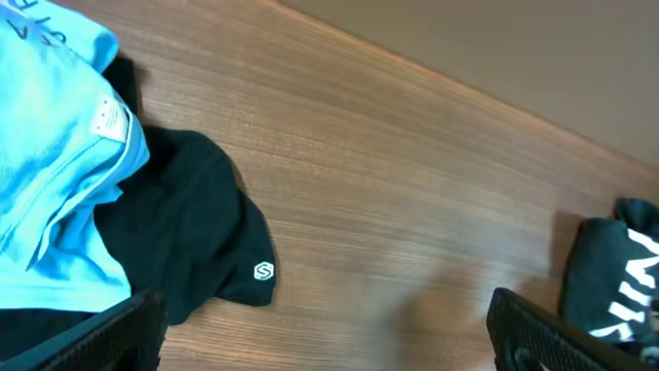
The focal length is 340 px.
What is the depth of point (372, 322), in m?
0.363
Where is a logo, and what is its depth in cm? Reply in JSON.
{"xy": [264, 268], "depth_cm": 31.5}
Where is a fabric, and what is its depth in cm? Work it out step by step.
Location: (72, 137)
Opposite edges: (74, 53), (74, 309)
Size in the image = 309 - 53 = 256 px
Physical size ~ 18.0 cm
Distance = focal length * physical size / size in the image = 340 * 18.0 / 256 = 23.9 cm
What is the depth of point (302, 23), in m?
0.394
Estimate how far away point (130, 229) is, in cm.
25.8
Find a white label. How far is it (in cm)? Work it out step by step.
Location: (108, 127)
Opposite edges: (106, 137), (118, 101)
Size in the image = sqrt((118 - 106)**2 + (137 - 101)**2) = 38 px
Physical size ~ 2.7 cm
Distance = focal length * physical size / size in the image = 340 * 2.7 / 38 = 24.2 cm
